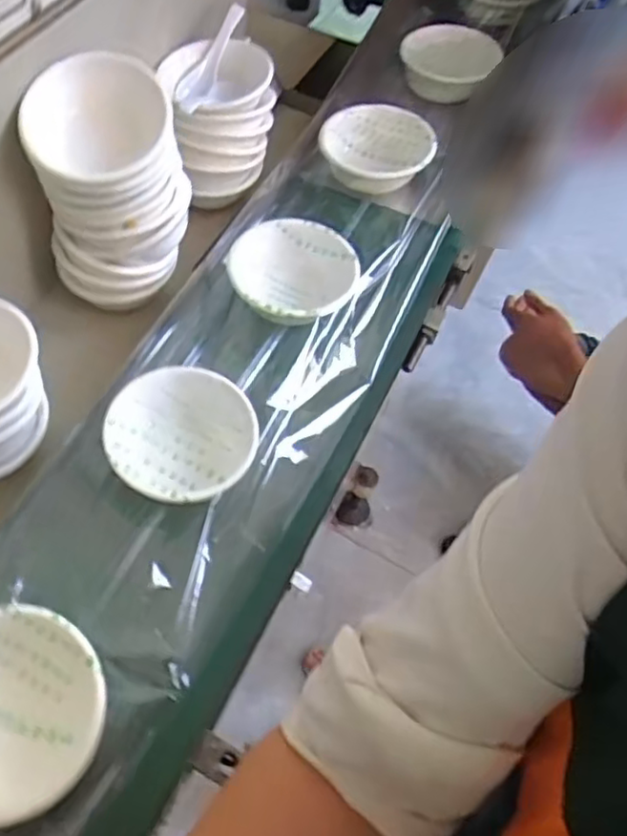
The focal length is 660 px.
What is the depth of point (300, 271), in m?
0.562
